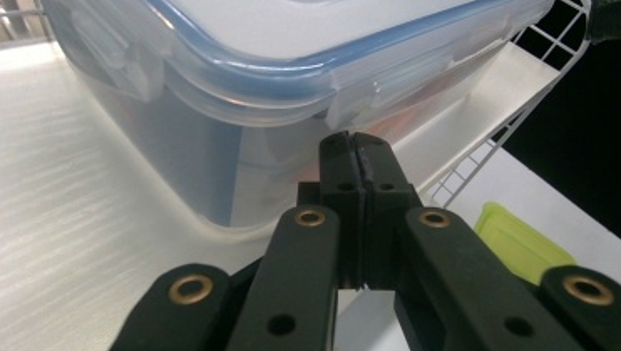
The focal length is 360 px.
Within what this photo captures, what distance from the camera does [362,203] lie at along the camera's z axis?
0.272 ft

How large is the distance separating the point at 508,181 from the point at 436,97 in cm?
38.5

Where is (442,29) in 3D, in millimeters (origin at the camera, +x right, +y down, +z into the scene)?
(37, -41, 98)

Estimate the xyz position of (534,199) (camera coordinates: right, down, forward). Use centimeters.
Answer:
(30.3, 3.3, 47.5)

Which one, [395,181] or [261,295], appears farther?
[395,181]

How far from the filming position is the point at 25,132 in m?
0.129

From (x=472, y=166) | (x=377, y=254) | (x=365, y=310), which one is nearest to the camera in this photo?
(x=377, y=254)

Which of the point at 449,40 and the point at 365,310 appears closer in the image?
the point at 449,40

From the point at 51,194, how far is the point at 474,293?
4.89 inches

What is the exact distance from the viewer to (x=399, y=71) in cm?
9.0

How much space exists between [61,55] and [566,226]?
54.5 cm

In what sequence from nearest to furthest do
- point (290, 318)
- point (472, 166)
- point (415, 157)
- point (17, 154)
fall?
point (290, 318)
point (17, 154)
point (415, 157)
point (472, 166)

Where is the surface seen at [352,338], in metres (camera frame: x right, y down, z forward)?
(0.036, 0.139, 0.308)

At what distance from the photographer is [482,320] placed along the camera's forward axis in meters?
0.049

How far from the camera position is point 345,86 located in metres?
0.078

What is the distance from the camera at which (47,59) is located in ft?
0.497

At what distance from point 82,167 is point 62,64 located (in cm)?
5.6

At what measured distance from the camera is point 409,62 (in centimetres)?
9.2

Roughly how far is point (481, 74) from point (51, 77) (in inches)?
8.19

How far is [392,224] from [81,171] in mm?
105

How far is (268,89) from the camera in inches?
2.65

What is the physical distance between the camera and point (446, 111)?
0.192 metres
